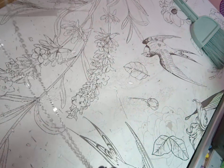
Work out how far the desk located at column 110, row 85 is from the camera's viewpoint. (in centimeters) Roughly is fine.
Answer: Approximately 24cm.
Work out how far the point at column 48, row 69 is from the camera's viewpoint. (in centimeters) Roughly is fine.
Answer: Approximately 22cm.
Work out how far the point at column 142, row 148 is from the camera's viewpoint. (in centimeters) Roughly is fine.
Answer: Approximately 22cm.
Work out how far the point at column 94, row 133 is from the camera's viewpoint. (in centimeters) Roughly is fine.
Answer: Approximately 21cm.
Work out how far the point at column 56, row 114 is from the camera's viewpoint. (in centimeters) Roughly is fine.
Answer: Approximately 20cm.
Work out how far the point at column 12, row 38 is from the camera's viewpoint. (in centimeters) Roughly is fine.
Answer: Approximately 22cm.
